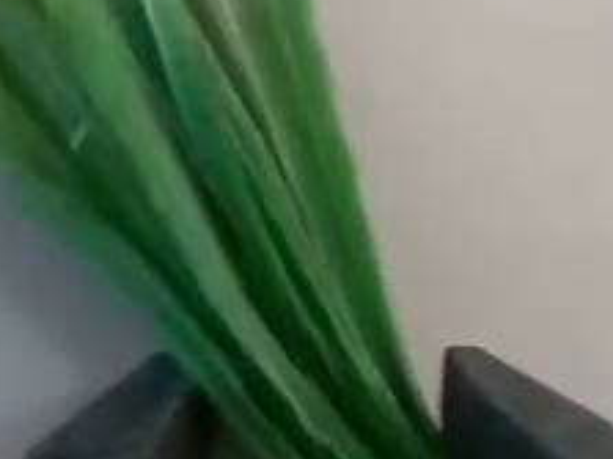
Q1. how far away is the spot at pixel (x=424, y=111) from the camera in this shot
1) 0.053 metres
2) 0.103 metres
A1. 2

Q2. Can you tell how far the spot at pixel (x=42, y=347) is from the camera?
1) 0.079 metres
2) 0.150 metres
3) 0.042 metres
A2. 1

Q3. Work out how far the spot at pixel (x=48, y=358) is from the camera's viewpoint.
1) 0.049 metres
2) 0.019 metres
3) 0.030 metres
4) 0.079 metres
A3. 4

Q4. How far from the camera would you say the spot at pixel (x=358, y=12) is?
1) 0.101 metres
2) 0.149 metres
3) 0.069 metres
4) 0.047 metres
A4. 1

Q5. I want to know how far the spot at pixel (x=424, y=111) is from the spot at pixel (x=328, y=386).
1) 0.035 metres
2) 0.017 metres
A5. 1

